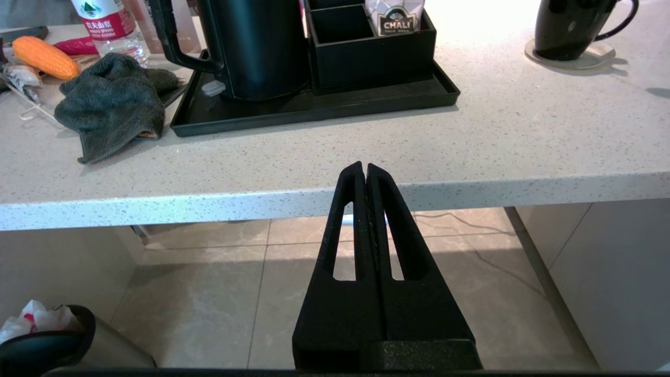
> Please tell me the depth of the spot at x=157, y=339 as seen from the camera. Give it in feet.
3.8
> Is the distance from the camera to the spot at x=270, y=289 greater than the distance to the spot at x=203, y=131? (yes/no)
yes
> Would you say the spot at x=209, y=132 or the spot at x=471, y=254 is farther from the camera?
spot at x=471, y=254
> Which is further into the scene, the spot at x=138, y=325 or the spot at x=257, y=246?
spot at x=257, y=246
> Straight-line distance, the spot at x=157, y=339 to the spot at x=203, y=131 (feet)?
3.5
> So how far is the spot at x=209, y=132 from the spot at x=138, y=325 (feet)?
3.6
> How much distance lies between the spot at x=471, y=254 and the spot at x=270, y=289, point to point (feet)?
2.5
